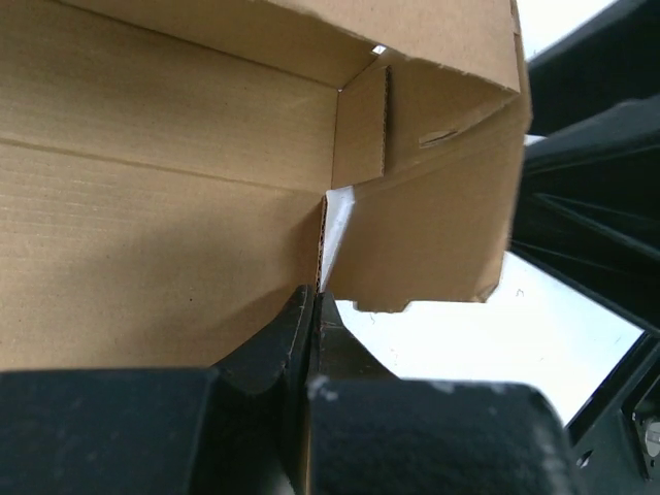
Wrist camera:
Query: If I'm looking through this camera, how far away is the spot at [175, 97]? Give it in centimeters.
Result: Its depth is about 14.9 cm.
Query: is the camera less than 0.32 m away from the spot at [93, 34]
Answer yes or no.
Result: Yes
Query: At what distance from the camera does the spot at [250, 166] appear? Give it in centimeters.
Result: Its depth is about 16.3 cm.
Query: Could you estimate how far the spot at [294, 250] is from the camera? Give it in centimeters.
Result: Close to 17.4 cm.
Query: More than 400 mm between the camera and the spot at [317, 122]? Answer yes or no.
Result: No
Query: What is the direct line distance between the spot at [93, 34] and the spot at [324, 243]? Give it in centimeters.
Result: ~11.4 cm
